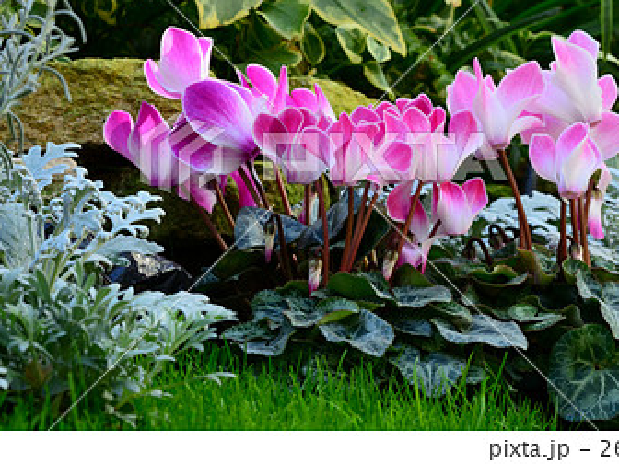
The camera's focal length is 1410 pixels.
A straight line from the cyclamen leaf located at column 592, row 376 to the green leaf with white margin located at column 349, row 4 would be 56.9 cm long.
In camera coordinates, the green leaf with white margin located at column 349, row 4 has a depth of 145.0 cm.
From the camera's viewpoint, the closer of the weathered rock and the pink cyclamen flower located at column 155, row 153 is the pink cyclamen flower.
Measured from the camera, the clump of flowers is 97.8 cm away.
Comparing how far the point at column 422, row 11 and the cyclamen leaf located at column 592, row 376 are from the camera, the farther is the point at column 422, row 11.
